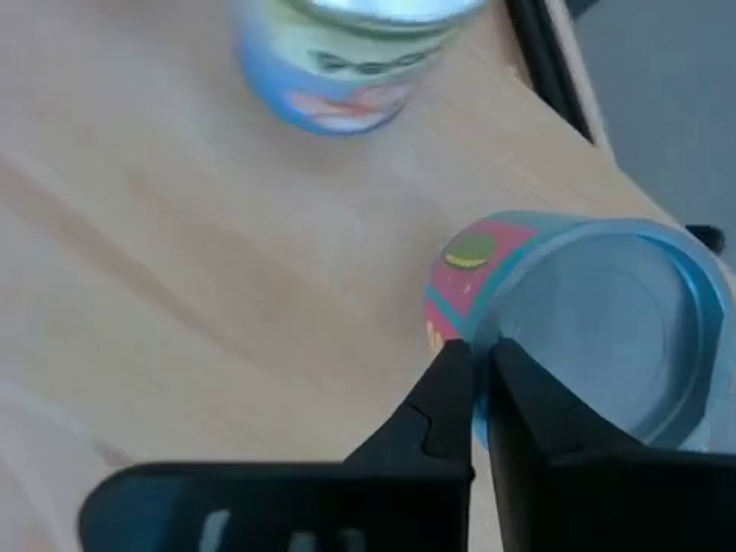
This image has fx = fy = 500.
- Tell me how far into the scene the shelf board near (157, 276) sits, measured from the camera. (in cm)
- approximately 31.5 cm
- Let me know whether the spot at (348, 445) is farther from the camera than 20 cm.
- yes
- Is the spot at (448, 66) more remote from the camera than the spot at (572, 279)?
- yes
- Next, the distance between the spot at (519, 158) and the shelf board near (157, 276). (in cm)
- approximately 22.3 cm
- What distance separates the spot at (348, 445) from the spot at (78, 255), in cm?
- approximately 20.3 cm
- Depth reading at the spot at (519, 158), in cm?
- approximately 25.0 cm
